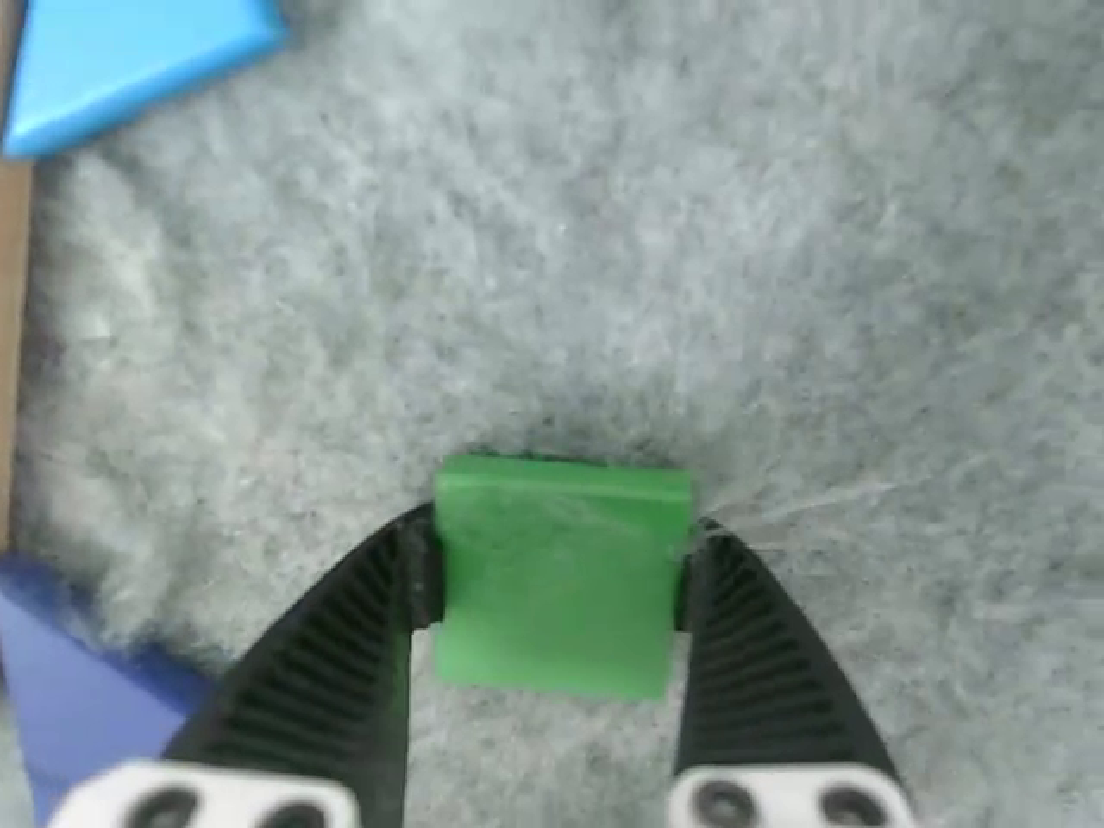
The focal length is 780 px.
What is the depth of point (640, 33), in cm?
9.5
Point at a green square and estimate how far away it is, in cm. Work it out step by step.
Pixel: (556, 577)
Opposite edges: (445, 568), (680, 587)
Apparent size = √((680 - 445)² + (587 - 568)²) = 236 px
True size ≈ 3.2 cm
Depth = focal length × true size / apparent size = 780 × 3.2 / 236 = 10.6 cm
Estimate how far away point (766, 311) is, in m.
0.106
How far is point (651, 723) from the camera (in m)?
0.130
